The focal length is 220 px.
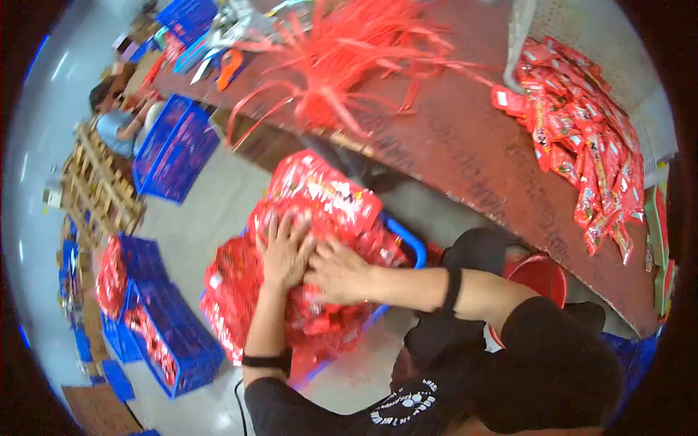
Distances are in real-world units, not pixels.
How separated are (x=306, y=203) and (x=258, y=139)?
0.460 m

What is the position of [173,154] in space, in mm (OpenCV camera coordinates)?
(-978, -313, 983)

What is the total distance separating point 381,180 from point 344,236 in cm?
42.0

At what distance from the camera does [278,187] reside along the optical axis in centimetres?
50.7

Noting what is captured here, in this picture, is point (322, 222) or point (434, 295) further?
point (322, 222)

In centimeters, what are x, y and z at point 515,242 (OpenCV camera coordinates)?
(33.4, 6.5, 33.6)

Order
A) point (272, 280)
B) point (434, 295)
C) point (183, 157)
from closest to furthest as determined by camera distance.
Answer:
1. point (434, 295)
2. point (272, 280)
3. point (183, 157)

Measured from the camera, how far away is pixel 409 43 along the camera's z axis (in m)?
0.462

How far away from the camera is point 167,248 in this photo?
1120 millimetres

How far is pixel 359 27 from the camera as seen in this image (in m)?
0.464

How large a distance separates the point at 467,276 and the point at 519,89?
1.487ft

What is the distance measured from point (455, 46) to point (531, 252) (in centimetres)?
56.0

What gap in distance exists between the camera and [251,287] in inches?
15.39

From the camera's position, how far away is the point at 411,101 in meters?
0.433

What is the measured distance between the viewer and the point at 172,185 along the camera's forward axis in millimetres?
1058

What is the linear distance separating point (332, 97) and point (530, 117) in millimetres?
451

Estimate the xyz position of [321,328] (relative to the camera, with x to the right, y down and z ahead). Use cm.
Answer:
(-4.1, 22.1, 37.1)

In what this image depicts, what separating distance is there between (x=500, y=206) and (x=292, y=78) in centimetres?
60.7

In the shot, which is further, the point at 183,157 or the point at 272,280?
the point at 183,157

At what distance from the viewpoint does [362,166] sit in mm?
766

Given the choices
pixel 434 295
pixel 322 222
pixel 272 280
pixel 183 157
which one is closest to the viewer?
pixel 434 295

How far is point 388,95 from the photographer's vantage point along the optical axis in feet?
1.533

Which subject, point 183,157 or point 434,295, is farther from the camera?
point 183,157
